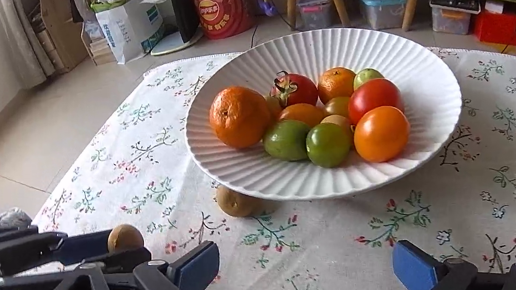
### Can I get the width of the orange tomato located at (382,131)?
roughly 1.3 in

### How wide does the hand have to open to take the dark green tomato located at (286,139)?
roughly 1.1 in

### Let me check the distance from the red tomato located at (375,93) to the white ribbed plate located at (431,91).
roughly 2.2 in

